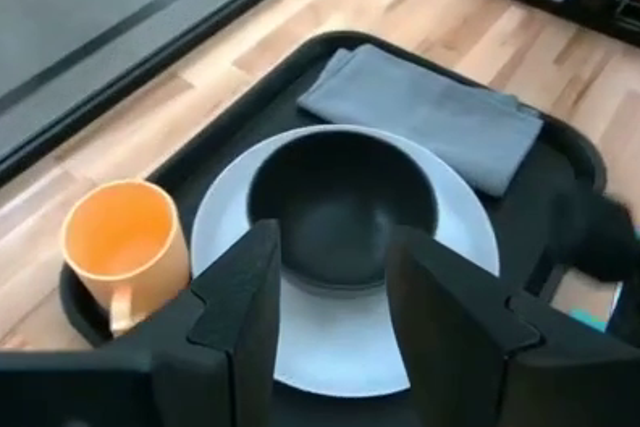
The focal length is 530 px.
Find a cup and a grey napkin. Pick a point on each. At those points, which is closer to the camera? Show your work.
Cup: pixel (125, 251), depth: about 44.4 cm
Grey napkin: pixel (375, 91), depth: about 58.5 cm
Comparison: 44.4 < 58.5
Closer: cup
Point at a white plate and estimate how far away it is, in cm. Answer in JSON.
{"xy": [340, 363], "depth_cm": 40.4}
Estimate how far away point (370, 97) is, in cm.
58.0
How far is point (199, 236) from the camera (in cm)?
46.5
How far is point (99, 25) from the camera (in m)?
2.156
